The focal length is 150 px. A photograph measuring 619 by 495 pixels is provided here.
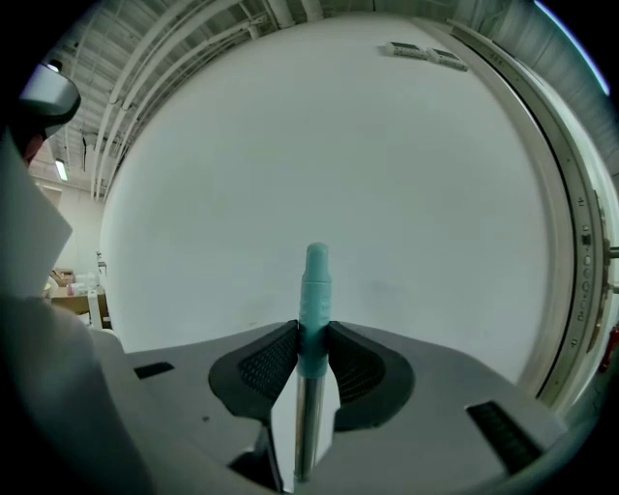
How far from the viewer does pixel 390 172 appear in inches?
5.37

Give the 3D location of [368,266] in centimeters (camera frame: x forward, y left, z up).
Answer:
(13.5, -5.5, -1.8)

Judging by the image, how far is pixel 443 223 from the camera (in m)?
0.12

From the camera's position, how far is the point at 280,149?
174 millimetres

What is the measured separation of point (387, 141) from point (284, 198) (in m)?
0.14

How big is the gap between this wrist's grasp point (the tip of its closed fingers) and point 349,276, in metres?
0.06

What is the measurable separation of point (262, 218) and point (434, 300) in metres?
0.21

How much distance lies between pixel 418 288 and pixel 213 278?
0.24 metres

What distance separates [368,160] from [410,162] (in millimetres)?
48

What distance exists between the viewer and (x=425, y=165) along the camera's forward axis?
4.99 inches

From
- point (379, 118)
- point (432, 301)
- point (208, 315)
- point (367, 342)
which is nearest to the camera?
point (367, 342)

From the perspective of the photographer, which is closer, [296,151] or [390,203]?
[390,203]

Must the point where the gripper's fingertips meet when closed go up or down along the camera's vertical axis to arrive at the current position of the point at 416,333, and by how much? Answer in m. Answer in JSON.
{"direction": "down", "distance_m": 0.033}

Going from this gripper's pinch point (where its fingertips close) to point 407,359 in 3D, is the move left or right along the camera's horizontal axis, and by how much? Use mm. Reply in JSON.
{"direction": "right", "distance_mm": 48}

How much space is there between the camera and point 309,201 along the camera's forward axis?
15.6 cm

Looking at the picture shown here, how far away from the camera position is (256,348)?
0.201 ft

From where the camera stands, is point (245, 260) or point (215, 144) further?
point (215, 144)

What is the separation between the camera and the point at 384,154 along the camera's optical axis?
0.14m

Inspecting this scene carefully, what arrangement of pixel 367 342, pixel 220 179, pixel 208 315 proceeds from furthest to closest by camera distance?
pixel 220 179, pixel 208 315, pixel 367 342

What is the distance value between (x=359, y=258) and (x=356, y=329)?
6.9cm

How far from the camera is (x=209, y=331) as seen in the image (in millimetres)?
167

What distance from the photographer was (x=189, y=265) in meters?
0.19

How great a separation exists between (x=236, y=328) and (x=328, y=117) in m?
0.30

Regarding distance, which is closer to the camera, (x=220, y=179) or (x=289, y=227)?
(x=289, y=227)

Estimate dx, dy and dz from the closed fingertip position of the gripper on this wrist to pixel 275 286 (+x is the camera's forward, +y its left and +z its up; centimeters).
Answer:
(4.5, 3.2, 1.1)

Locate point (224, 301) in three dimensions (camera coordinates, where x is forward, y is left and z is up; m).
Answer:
(0.164, 0.110, -0.068)

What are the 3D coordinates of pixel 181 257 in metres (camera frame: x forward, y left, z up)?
(0.203, 0.226, -0.017)
